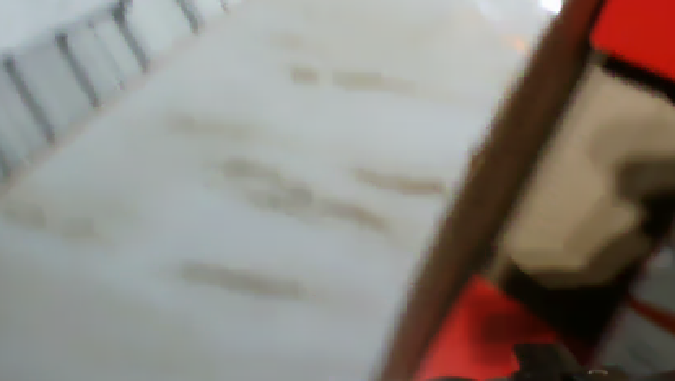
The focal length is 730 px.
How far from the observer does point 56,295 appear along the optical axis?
0.550 metres

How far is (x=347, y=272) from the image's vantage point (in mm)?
479

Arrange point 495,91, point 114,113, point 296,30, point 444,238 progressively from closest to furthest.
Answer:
point 444,238 < point 495,91 < point 296,30 < point 114,113

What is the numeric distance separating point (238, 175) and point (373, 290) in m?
0.116

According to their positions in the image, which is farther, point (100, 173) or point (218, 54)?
point (100, 173)

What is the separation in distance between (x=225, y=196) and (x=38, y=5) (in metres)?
0.179

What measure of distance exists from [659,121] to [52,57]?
39.5 cm

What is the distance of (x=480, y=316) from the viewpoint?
32.5cm

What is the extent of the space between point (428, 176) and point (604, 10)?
17.8 centimetres

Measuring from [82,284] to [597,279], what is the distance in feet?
1.158

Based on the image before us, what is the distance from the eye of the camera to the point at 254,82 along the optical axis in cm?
47.8

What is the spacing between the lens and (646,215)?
0.411 meters

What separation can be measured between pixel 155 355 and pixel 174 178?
128mm

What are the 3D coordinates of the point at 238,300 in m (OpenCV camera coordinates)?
(-0.066, 0.074, 0.507)

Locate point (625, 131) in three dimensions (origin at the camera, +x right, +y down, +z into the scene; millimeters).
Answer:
(165, -34, 408)

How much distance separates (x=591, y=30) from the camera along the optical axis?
31.3cm

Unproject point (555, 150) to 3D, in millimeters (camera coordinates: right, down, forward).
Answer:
(128, -24, 423)

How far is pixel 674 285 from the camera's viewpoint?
0.269 metres

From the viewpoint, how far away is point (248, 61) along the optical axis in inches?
18.80

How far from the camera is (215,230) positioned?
0.504m

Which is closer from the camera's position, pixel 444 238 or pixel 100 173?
pixel 444 238

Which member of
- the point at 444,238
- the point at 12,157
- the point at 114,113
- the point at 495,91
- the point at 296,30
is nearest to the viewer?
the point at 444,238

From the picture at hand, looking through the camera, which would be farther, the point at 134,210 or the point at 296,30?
the point at 134,210
